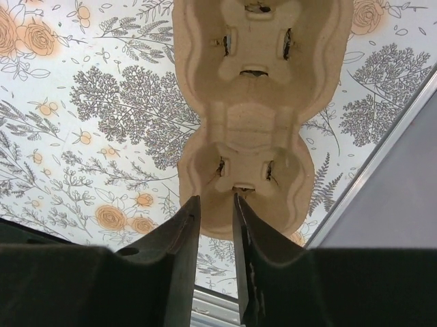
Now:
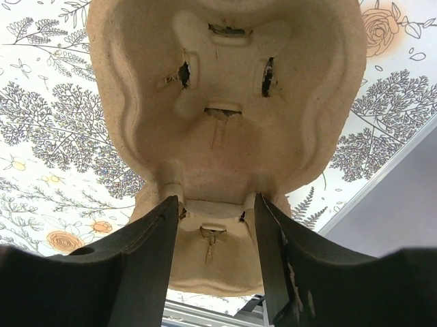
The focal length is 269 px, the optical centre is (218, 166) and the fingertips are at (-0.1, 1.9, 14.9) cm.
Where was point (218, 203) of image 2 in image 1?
[253, 133]
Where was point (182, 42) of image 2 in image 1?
[226, 20]
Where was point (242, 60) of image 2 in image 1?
[268, 32]
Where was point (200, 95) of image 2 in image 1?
[237, 60]
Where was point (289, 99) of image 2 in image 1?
[303, 48]
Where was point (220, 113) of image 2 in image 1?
[252, 75]
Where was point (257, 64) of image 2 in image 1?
[279, 33]
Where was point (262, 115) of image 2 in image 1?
[283, 74]
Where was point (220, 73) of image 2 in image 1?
[252, 43]
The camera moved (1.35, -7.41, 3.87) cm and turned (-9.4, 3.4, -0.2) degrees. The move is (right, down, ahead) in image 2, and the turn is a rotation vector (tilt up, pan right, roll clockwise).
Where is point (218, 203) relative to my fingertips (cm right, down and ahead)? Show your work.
Same point in image 1: (253, 133)
Lens distortion: small
With the camera's turn undone = (253, 133) rotated by (9.4, -3.4, 0.2) degrees = (238, 87)
Disparity in y = 87 − 203 = -116 px
Pixels from centre = 87 − 166 = -79 px
Depth = (focal length × move down − pixels from centre × move ahead) ÷ disparity = (269 × (-7.41) − (-79) × 3.87) ÷ (-116) = (-1993.29 − (-305.73)) ÷ (-116) = -1687.56 ÷ (-116) = 14.5 cm
Right of the camera = (x − centre x) × depth ÷ focal length = (218 − 218) × 14.5 ÷ 269 = 0.0 cm
Down from the camera = (y − centre y) × depth ÷ focal length = (203 − 166) × 14.5 ÷ 269 = 2.0 cm
Offset = (right, down, depth) − fingertips = (0.0, 2.0, 14.5) − (-0.1, 1.9, 14.9) = (0.1, 0.1, -0.4) cm
Between the fingers? yes
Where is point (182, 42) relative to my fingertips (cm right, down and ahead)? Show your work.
Same point in image 1: (226, 20)
Lens distortion: small
With the camera's turn undone = (226, 20) rotated by (9.4, -3.4, 0.2) degrees = (211, -43)
Disparity in y = -43 − 42 = -85 px
Pixels from centre = -43 − 166 = -209 px
Depth = (focal length × move down − pixels from centre × move ahead) ÷ disparity = (269 × (-7.41) − (-209) × 3.87) ÷ (-85) = (-1993.29 − (-808.83)) ÷ (-85) = -1184.46 ÷ (-85) = 13.9 cm
Right of the camera = (x − centre x) × depth ÷ focal length = (182 − 218) × 13.9 ÷ 269 = -1.9 cm
Down from the camera = (y − centre y) × depth ÷ focal length = (42 − 166) × 13.9 ÷ 269 = -6.4 cm
Offset = (right, down, depth) − fingertips = (-1.9, -6.4, 13.9) − (-0.1, 1.9, 14.9) = (-1.8, -8.3, -1.0) cm
Between the fingers? no
